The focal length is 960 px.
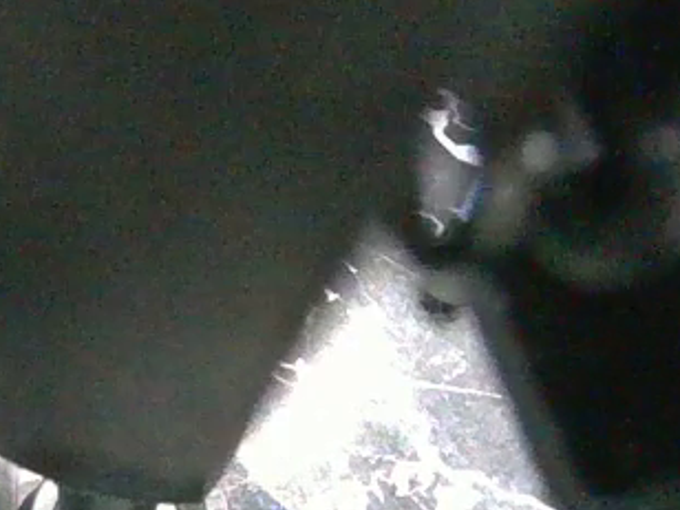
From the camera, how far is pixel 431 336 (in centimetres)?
32.3

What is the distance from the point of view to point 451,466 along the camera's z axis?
0.300 meters

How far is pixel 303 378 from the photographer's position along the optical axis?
0.987ft

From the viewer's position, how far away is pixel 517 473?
30.5 cm
